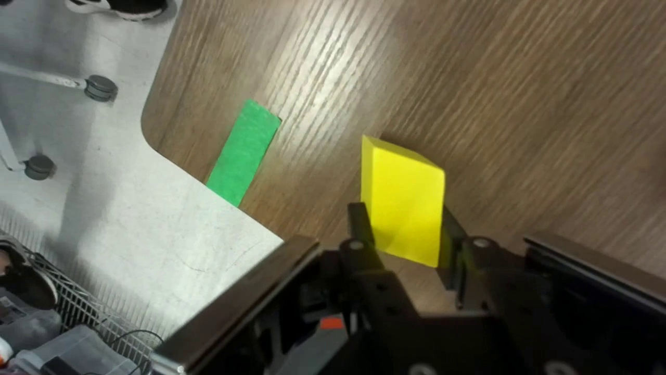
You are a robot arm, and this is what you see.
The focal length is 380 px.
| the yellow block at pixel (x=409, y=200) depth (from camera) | 6.0 inches |
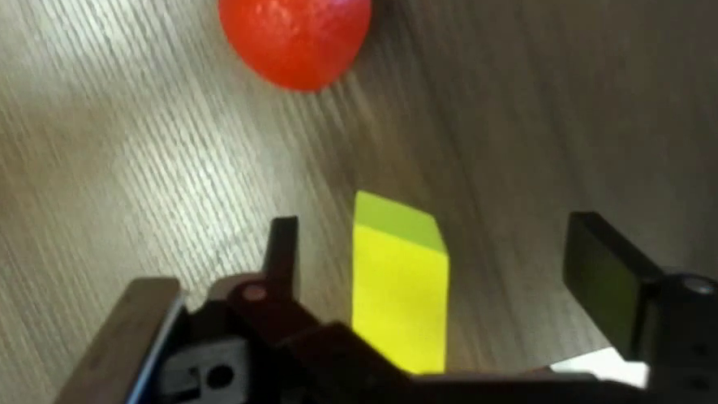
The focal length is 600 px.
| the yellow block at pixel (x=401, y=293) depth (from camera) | 7.9 inches |
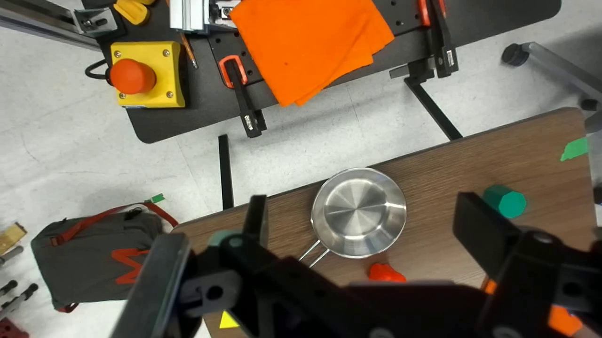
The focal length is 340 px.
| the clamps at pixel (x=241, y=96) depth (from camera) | 18.4 inches |
